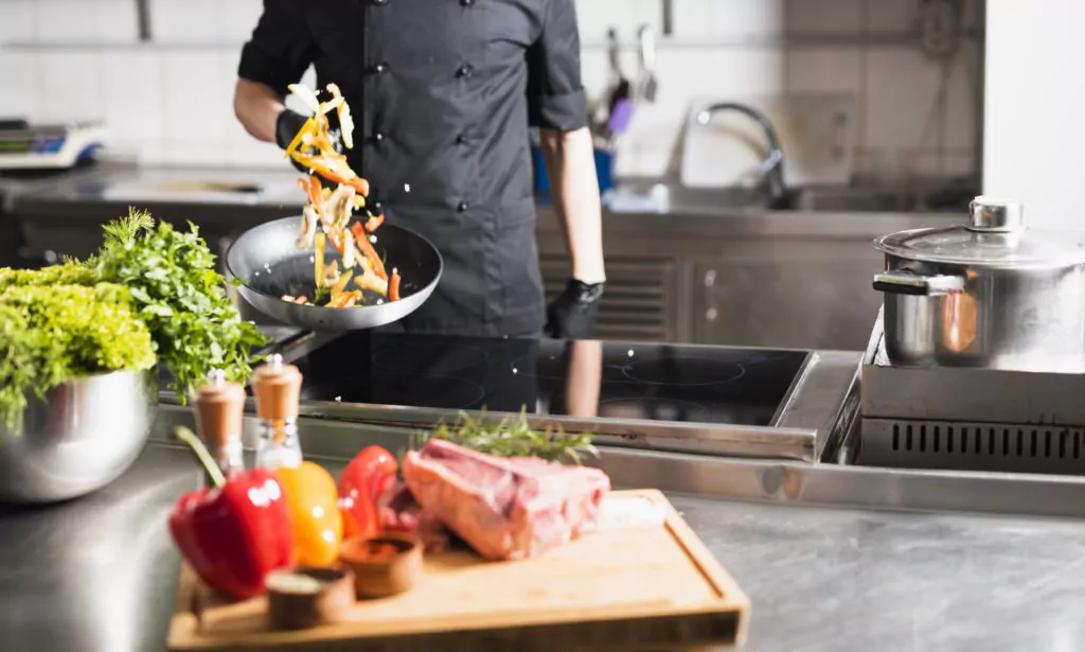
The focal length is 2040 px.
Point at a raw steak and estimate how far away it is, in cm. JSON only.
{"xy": [504, 498], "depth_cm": 179.7}
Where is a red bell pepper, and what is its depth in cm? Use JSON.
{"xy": [232, 526], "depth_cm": 171.2}
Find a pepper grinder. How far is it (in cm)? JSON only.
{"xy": [278, 413], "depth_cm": 186.8}
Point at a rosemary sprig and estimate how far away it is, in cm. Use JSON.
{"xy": [510, 439], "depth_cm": 192.7}
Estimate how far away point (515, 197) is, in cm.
316.0
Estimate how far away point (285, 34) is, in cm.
303.7
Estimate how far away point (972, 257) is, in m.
2.007
